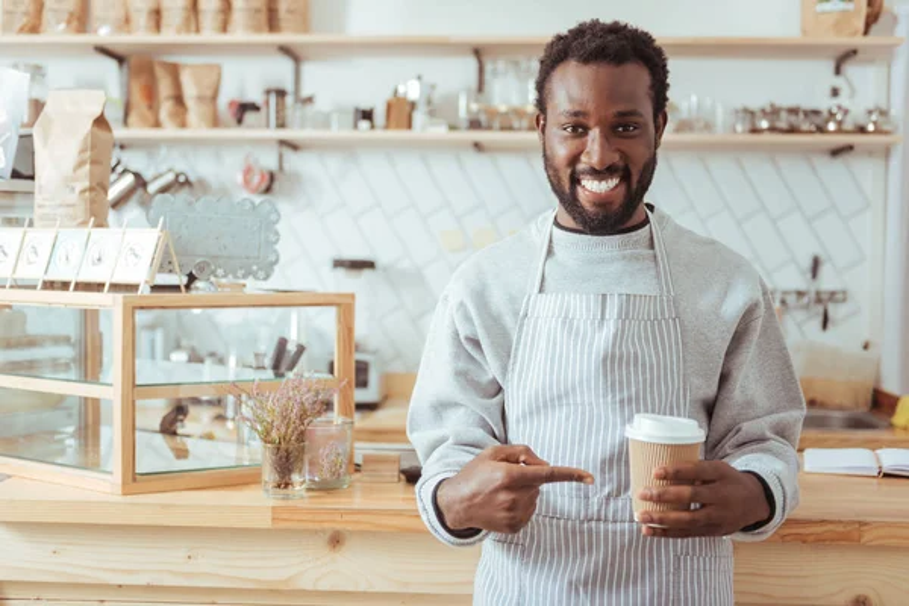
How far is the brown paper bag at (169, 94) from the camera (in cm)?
404.7
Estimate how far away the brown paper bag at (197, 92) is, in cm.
401.6
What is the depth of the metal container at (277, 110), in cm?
398.2
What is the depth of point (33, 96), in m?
2.764
